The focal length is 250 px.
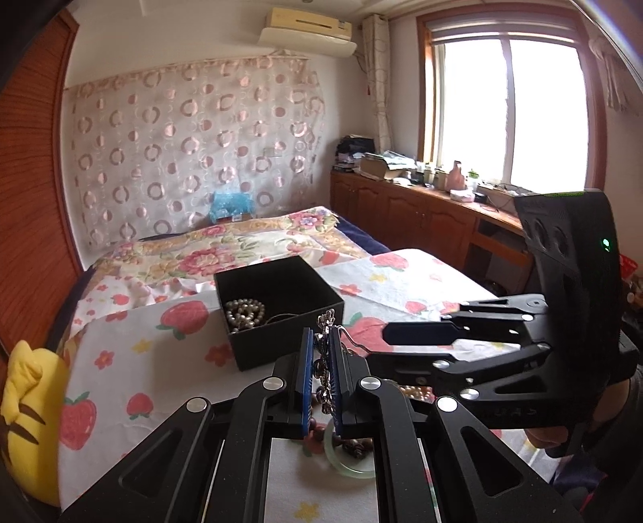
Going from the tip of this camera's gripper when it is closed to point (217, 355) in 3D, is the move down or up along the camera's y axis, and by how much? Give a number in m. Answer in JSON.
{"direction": "down", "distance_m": 0.061}

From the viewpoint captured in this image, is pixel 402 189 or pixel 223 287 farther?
pixel 402 189

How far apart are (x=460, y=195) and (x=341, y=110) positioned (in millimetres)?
1493

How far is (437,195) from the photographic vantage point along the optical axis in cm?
138.6

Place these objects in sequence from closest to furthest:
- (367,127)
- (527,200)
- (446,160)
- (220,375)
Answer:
(527,200)
(220,375)
(446,160)
(367,127)

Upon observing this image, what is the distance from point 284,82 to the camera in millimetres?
1654

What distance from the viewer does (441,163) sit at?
5.962 feet

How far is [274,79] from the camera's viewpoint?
1606 mm

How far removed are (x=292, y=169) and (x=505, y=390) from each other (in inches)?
88.80

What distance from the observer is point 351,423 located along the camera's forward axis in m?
0.065

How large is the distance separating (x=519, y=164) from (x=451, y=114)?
2.476ft

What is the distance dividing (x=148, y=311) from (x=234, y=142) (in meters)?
1.903

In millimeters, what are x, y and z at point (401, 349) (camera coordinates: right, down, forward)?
(100, 94, 287)

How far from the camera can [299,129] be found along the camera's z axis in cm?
192.3

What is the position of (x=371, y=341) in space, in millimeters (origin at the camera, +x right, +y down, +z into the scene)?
(62, 83, 293)

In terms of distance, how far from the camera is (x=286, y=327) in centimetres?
24.2

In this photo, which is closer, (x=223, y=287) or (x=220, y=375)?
(x=220, y=375)

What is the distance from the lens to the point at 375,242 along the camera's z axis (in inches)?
50.08

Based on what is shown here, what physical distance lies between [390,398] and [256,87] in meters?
2.268

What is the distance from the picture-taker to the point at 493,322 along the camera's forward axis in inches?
5.38

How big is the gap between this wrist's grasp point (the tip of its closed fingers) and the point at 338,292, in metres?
0.255

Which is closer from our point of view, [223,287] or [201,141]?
[223,287]

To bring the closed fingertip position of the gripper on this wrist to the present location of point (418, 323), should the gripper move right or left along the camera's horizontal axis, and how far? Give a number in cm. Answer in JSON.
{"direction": "right", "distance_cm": 6.8}

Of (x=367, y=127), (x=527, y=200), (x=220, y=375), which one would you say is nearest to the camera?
(x=527, y=200)

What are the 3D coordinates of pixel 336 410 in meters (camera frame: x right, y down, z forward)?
(0.005, 0.044, 0.072)

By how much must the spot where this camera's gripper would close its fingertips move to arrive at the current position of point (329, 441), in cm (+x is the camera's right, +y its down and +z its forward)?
(0.7, 10.3, 4.0)

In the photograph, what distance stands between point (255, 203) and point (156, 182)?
903 millimetres
